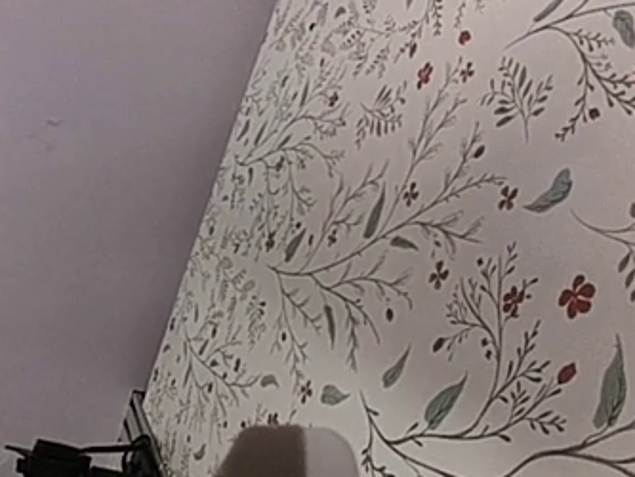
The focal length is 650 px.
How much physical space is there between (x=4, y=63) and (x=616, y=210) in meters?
0.682

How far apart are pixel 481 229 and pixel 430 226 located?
0.137ft

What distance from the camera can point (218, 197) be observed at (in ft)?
2.359

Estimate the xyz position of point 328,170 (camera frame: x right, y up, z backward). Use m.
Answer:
(0.008, 0.049, -0.473)

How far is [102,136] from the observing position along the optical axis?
29.06 inches

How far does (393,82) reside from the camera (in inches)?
16.61

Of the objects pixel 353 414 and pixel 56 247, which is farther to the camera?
pixel 56 247

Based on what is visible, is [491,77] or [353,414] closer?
[491,77]

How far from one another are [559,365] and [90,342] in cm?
65.1

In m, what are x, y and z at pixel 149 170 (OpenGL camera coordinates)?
(-0.202, 0.082, -0.766)

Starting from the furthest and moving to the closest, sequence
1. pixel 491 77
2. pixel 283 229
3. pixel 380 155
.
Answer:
pixel 283 229, pixel 380 155, pixel 491 77

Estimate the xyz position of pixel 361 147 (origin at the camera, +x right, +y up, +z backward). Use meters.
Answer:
(0.030, 0.061, -0.438)

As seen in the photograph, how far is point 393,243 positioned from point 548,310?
0.131 meters

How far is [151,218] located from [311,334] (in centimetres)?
41.1

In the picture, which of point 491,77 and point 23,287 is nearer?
point 491,77

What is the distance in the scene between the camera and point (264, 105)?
66.5 centimetres

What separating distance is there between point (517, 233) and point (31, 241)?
614 mm

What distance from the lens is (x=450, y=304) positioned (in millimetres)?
306

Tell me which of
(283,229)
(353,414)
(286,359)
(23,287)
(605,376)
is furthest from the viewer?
(23,287)

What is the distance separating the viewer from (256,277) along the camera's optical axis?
54.3 cm

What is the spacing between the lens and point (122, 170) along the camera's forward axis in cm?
75.4

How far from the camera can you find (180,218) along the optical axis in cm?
78.8

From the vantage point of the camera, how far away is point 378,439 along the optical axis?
321 millimetres
